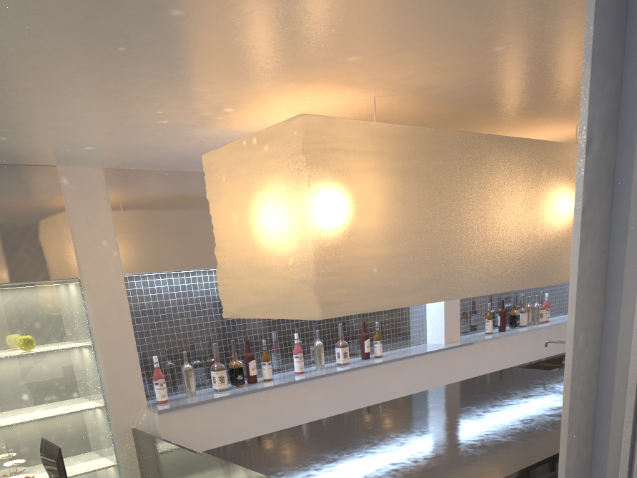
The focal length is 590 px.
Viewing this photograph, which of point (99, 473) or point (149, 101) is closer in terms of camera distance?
point (149, 101)

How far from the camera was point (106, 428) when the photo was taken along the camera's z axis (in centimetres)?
204

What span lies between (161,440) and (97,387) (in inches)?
12.7

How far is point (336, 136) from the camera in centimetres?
148

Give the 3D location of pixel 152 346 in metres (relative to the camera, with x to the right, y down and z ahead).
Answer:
(-0.65, 0.40, 2.34)

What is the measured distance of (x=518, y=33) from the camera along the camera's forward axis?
1275 mm

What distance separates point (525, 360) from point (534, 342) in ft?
0.43

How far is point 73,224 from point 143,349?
19.7 inches

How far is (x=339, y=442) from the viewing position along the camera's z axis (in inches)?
65.3

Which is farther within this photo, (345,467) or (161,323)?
(161,323)

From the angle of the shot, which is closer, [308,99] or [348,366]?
[308,99]

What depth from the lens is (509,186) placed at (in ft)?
6.16

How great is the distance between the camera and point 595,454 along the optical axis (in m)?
0.76

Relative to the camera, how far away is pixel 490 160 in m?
1.82

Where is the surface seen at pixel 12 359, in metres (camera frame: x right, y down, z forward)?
(-0.98, 0.36, 1.90)

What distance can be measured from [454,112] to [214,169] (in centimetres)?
67

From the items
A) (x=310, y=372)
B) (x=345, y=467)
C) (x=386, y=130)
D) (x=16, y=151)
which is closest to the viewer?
(x=345, y=467)

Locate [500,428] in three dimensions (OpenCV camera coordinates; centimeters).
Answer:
(54, 53, 167)

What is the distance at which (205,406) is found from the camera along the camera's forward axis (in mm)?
2216

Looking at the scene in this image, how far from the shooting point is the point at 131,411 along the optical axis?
6.95 ft

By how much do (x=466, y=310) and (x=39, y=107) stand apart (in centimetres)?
263

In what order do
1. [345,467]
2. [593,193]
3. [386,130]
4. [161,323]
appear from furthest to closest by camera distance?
1. [161,323]
2. [386,130]
3. [345,467]
4. [593,193]

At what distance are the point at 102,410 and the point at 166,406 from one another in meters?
0.23
